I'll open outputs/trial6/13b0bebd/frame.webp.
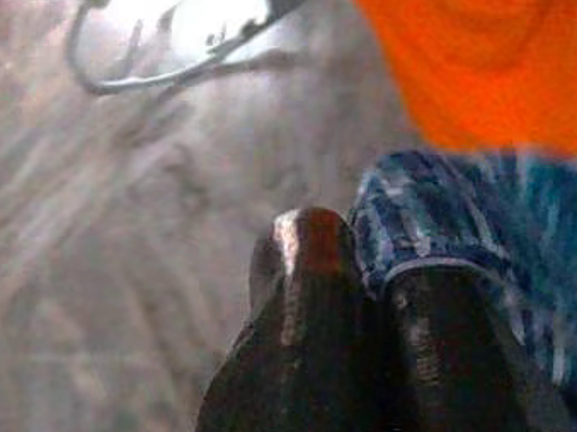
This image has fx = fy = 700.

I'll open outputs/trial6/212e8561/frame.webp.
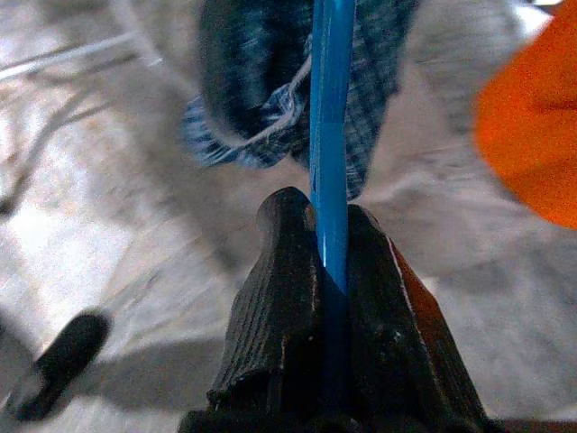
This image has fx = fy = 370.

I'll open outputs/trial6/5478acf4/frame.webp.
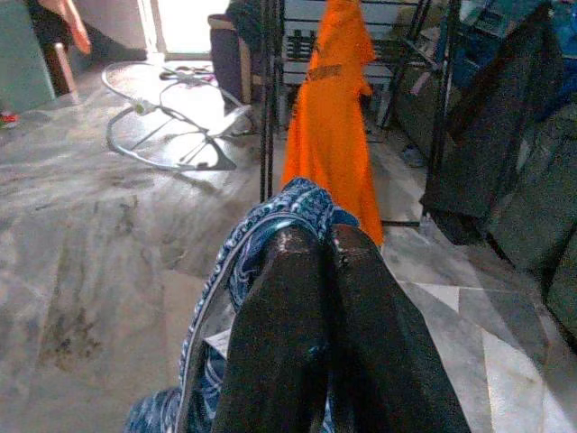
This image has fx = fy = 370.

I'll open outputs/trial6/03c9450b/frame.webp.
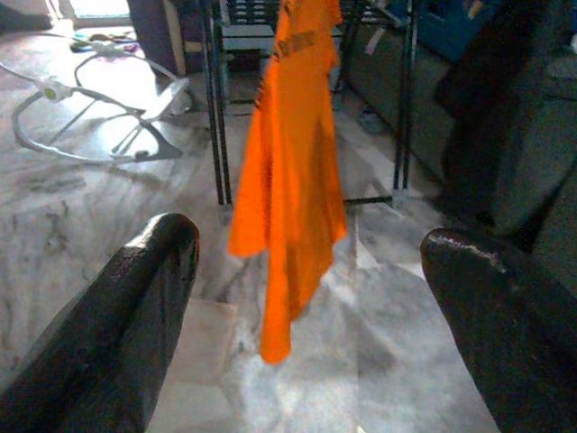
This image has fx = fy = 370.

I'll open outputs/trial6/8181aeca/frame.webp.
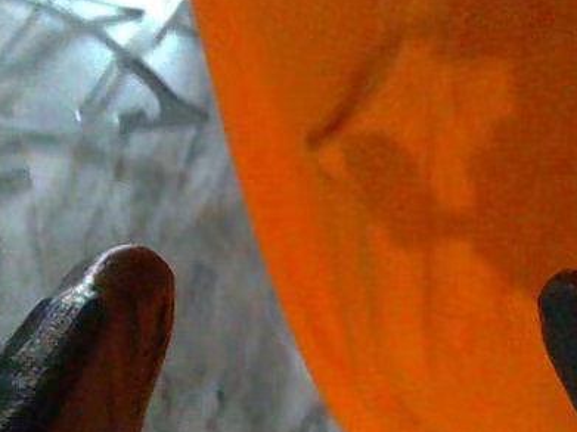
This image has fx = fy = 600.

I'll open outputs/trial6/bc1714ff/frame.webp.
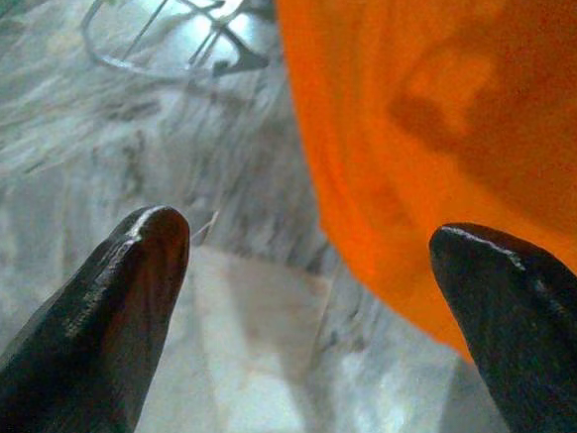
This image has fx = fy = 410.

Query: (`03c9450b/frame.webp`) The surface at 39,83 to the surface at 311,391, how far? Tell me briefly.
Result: 46.1 in
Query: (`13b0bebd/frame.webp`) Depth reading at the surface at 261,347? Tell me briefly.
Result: About 2.7 in from the camera.
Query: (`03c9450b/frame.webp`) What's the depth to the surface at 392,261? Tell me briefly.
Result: It's roughly 40.7 in from the lens.
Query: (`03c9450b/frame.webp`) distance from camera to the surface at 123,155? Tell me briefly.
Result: 51.3 in from the camera.
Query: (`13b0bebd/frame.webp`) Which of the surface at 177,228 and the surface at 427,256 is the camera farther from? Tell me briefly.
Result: I'd go with the surface at 177,228.
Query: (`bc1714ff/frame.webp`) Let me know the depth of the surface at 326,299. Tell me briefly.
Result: Its depth is about 30.2 in.
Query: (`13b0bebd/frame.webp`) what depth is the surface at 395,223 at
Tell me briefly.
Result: Its depth is about 3.4 in.
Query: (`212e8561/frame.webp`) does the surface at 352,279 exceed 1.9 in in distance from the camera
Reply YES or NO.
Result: YES
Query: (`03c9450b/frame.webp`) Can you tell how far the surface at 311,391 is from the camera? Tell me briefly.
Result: About 30.0 in from the camera.
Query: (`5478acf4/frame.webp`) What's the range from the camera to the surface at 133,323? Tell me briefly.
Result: Roughly 37.1 in from the viewpoint.
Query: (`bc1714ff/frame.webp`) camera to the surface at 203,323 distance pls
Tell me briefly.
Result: It's about 30.9 in away.
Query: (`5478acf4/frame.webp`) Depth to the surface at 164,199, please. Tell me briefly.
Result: The depth is 53.9 in.
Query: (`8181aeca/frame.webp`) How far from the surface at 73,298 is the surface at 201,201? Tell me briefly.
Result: Just about 35.8 in.
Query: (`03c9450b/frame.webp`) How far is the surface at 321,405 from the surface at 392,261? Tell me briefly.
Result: That's roughly 17.7 in.
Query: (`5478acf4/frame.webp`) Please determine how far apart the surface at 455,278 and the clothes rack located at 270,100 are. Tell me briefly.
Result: Roughly 31.3 in in a straight line.
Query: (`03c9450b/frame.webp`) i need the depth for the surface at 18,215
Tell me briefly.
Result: About 42.5 in from the camera.
